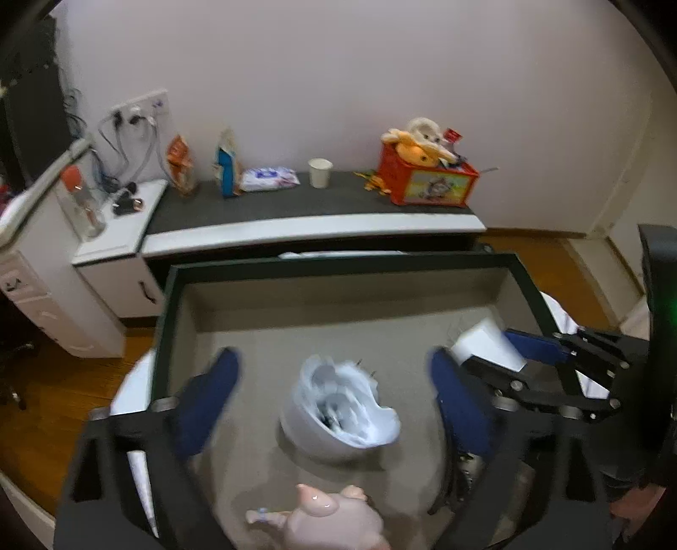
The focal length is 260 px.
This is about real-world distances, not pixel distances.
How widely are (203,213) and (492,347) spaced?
0.836 meters

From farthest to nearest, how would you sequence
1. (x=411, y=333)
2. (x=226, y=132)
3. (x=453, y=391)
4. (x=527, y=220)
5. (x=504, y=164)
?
(x=527, y=220) → (x=504, y=164) → (x=226, y=132) → (x=411, y=333) → (x=453, y=391)

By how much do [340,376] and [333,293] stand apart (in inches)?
2.86

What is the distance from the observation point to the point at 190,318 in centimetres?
16.9

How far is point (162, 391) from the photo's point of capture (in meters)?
0.115

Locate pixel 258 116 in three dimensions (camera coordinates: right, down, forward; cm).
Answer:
(-25.3, -55.6, 74.9)

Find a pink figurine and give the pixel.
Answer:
(329,521)

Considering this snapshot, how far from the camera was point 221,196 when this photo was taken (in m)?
0.809

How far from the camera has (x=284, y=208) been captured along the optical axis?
2.611ft

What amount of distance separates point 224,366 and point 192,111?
36.72 inches

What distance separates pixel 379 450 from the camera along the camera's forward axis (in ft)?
0.473

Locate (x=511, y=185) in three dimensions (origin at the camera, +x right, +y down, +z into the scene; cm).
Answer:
(105.0, -54.1, 119.0)

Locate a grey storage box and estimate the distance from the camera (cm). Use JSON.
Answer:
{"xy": [270, 296], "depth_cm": 18.3}

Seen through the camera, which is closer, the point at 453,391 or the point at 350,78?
the point at 453,391

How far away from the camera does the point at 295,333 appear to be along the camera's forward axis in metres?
0.193

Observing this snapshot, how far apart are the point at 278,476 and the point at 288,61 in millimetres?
957

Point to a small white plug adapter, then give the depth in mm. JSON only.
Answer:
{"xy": [488, 345], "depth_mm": 169}

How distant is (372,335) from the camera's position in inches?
7.80

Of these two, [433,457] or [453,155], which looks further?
[453,155]

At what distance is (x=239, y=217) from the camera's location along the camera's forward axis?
751 millimetres
